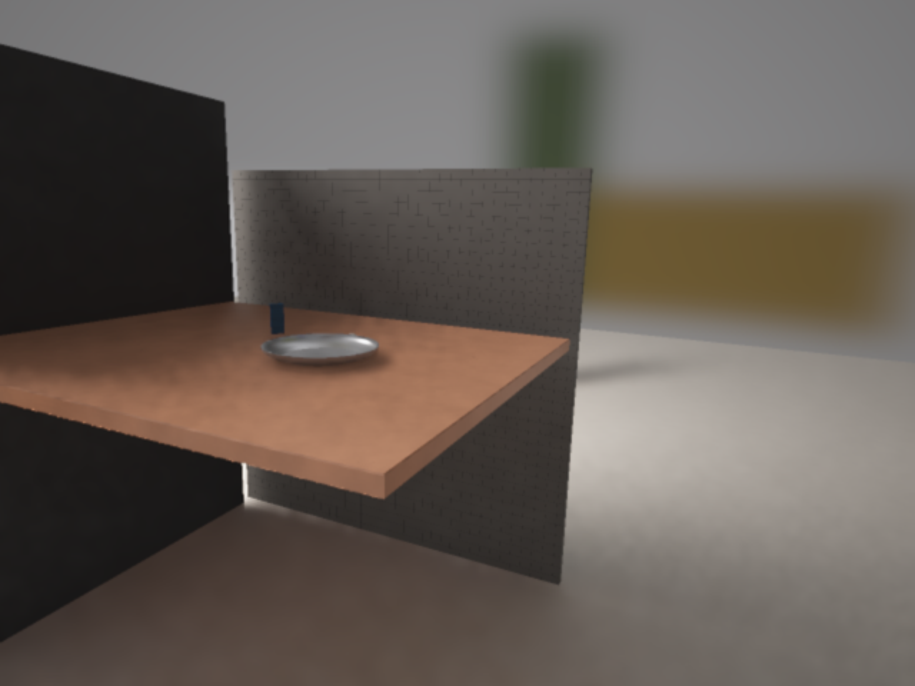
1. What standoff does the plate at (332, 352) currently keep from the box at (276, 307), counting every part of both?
6.2 inches
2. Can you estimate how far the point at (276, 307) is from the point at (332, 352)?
10.1 inches
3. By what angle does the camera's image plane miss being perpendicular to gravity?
78 degrees
